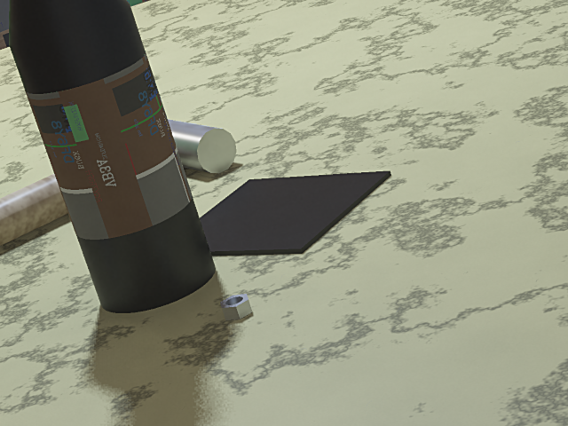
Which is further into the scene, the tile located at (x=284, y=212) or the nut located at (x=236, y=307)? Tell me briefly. The tile, by depth.
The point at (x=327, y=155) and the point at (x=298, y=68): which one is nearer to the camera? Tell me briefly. Should be the point at (x=327, y=155).
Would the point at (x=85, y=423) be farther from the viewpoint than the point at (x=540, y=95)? Nope
